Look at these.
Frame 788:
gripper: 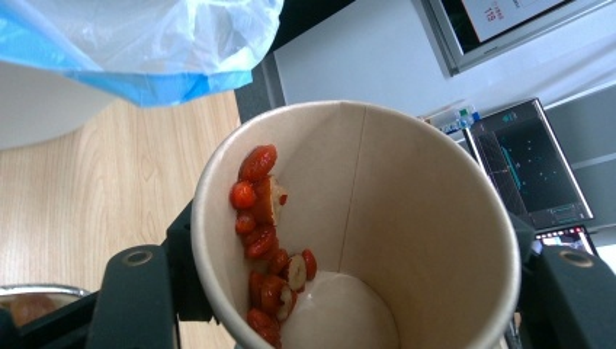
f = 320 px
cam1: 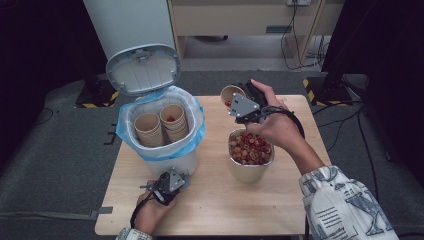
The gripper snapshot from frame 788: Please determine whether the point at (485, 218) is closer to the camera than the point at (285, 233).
yes
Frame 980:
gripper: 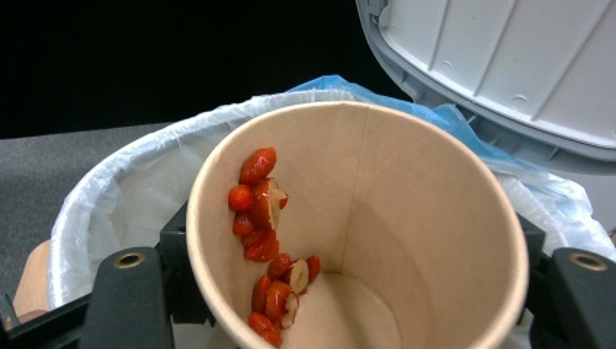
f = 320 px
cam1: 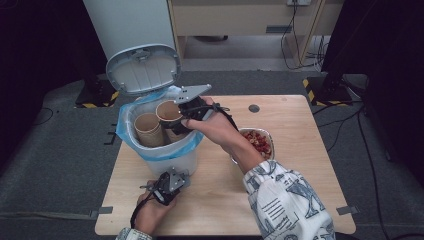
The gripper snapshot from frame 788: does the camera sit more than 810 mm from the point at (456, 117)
yes
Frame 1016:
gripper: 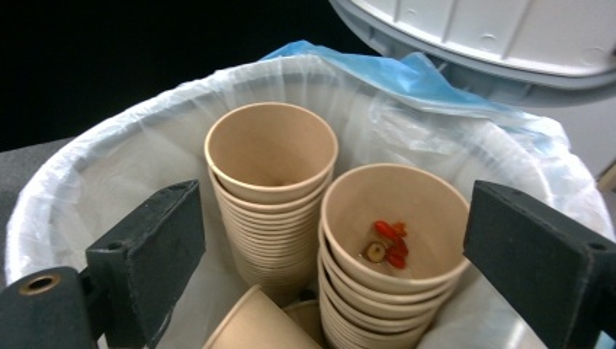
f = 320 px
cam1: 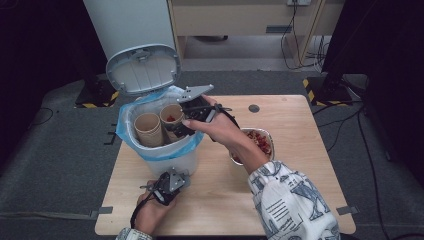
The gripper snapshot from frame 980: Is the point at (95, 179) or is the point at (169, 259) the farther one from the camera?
point at (95, 179)
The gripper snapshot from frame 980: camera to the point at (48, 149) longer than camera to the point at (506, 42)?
yes
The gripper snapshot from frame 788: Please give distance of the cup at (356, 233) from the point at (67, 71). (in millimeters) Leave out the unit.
141
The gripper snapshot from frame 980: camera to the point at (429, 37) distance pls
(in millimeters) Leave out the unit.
184
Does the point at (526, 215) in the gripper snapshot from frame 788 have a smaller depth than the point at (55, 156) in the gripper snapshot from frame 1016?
no
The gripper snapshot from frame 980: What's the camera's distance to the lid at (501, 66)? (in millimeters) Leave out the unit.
160
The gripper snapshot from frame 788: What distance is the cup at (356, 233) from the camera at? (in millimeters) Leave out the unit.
135
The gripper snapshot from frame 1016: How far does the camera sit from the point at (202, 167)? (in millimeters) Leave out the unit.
208
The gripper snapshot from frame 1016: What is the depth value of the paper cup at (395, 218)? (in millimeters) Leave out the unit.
198
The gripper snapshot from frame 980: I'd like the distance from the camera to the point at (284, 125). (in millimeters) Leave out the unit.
97
